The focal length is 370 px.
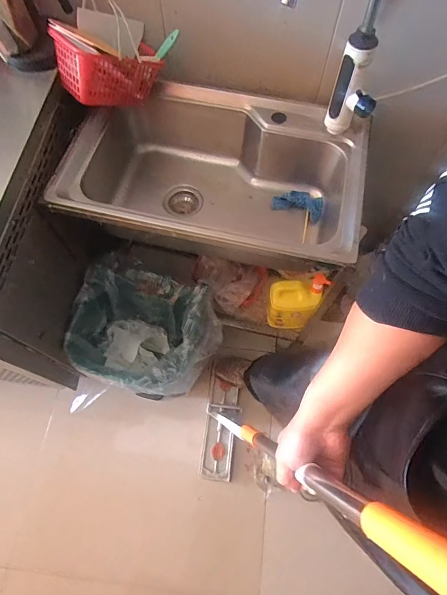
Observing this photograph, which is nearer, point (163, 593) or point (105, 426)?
point (163, 593)

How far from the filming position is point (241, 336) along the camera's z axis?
1.443 m

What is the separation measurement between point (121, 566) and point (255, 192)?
1.289 metres

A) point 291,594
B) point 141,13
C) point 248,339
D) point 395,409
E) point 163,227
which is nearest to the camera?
point 395,409

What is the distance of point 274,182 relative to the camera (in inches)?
40.53

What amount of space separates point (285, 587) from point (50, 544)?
30.37 inches

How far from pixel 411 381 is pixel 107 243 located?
2.997 ft

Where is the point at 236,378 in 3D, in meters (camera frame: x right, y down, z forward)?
(0.046, 0.291, 1.305)

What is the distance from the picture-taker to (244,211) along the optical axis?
1030 mm

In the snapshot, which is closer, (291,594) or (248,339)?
(291,594)

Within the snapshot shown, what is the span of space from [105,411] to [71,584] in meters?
0.586

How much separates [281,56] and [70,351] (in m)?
0.953

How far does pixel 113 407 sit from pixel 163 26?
4.508 ft

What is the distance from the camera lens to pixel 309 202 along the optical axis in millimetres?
1008

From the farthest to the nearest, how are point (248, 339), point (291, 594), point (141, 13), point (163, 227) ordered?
point (248, 339), point (291, 594), point (141, 13), point (163, 227)

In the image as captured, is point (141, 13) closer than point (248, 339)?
Yes

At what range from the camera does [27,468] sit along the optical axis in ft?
4.281

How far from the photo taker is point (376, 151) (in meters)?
1.094

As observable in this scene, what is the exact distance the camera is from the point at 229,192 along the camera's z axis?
103.4cm

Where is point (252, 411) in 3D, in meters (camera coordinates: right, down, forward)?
(0.103, 0.401, 1.285)

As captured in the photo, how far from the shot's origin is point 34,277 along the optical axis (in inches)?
32.38

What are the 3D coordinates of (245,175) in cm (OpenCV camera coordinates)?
(6.4, -34.9, 104.4)

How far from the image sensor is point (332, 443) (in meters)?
0.448
